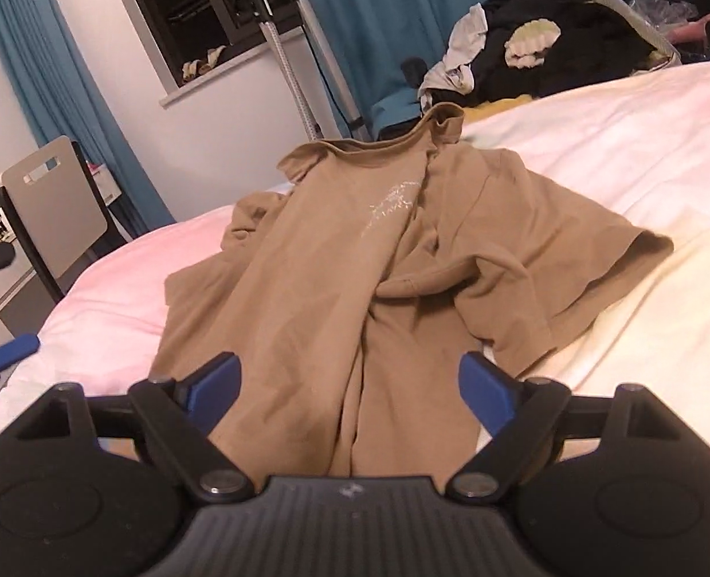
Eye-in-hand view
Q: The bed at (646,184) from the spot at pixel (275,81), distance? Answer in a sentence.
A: From the bed at (646,184) to the spot at pixel (275,81) it is 144.4 cm.
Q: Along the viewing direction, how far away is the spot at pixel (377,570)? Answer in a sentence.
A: The distance from the camera to the spot at pixel (377,570) comes out to 4.4 cm.
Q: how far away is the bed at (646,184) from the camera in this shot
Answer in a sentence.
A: In camera coordinates, the bed at (646,184) has a depth of 27.3 cm.
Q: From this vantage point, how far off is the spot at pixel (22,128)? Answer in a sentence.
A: The range from the camera to the spot at pixel (22,128) is 143.5 cm.
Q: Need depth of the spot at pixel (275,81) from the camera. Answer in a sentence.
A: From the lens, the spot at pixel (275,81) is about 143.1 cm away.
